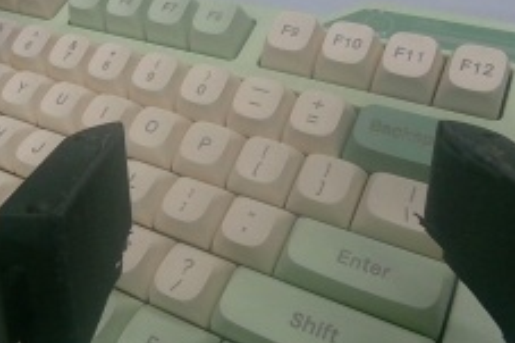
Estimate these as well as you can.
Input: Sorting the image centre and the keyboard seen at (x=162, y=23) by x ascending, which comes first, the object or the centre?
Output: The object
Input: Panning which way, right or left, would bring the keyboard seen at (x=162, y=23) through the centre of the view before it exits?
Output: Left
